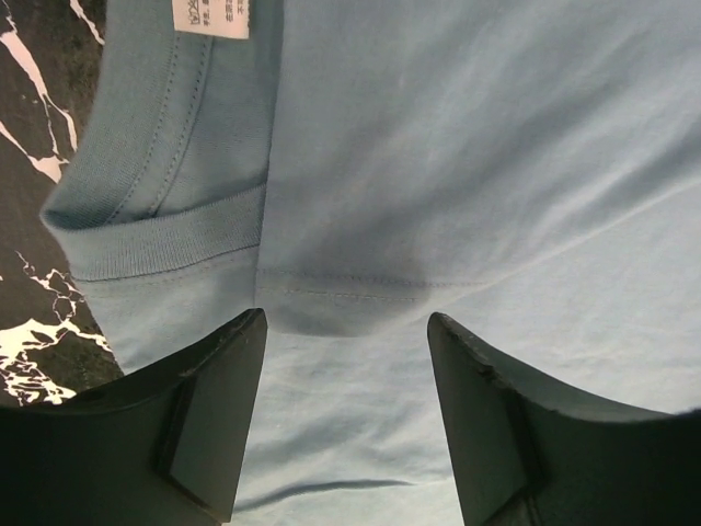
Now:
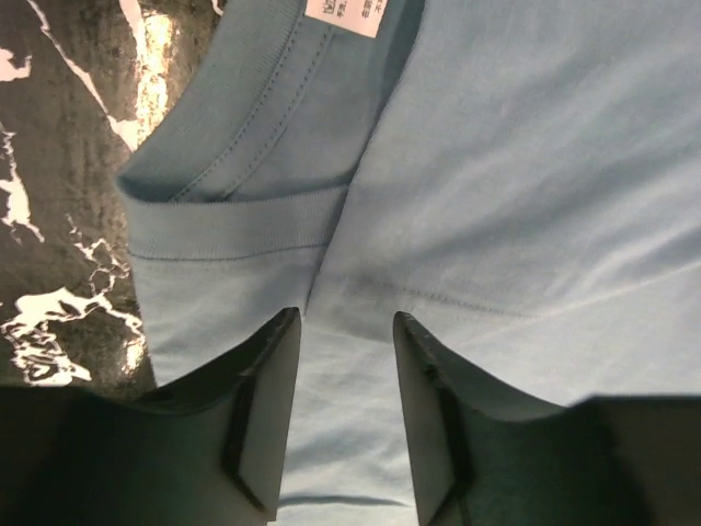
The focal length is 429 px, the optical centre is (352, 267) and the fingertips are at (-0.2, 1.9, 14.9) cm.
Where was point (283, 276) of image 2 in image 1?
[226, 280]
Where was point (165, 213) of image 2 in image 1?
[98, 237]
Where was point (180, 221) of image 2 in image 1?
[113, 243]
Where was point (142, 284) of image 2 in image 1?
[95, 305]
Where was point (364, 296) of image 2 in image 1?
[306, 290]
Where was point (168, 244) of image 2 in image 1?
[106, 266]
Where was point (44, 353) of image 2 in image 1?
[31, 380]
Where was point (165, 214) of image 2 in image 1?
[98, 238]
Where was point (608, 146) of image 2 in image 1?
[523, 99]
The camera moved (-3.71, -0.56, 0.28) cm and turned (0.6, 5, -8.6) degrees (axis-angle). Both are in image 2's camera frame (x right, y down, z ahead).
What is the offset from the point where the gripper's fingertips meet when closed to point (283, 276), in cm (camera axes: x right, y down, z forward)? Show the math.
In image 1: (226, 280)
Lens distortion: small
With the camera's turn undone = (226, 280) rotated by (-0.6, -5, 8.6) degrees = (183, 263)
Shift in x = 183 - 283 = -100 px
Pixels from centre = 183 - 352 = -169 px
Depth = (focal length × move right - pixels from centre × move ahead) / shift = (429 × (-3.71) - (-169) × 0.28) / (-100) = (-1591.59 - (-47.32)) / (-100) = -1544.27 / (-100) = 15.4 cm
Right of the camera = (x - centre x) × depth / focal length = (283 - 352) × 15.4 / 429 = -2.5 cm
Down from the camera = (y - centre y) × depth / focal length = (276 - 267) × 15.4 / 429 = 0.3 cm
Offset = (right, down, depth) - fingertips = (-2.5, 0.3, 15.4) - (-0.2, 1.9, 14.9) = (-2.3, -1.6, 0.5) cm
Is that point where the fingertips would close? maybe
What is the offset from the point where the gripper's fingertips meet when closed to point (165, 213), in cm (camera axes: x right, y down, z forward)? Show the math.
In image 1: (98, 237)
Lens distortion: small
With the camera's turn undone = (98, 237) rotated by (-0.6, -5, 8.6) degrees = (53, 197)
Shift in x = 53 - 165 = -112 px
Pixels from centre = 53 - 352 = -299 px
Depth = (focal length × move right - pixels from centre × move ahead) / shift = (429 × (-3.71) - (-299) × 0.28) / (-112) = (-1591.59 - (-83.72)) / (-112) = -1507.87 / (-112) = 13.5 cm
Right of the camera = (x - centre x) × depth / focal length = (165 - 352) × 13.5 / 429 = -5.9 cm
Down from the camera = (y - centre y) × depth / focal length = (213 - 267) × 13.5 / 429 = -1.7 cm
Offset = (right, down, depth) - fingertips = (-5.9, -1.7, 13.5) - (-0.2, 1.9, 14.9) = (-5.7, -3.6, -1.4) cm
Is that point where the fingertips would close? no
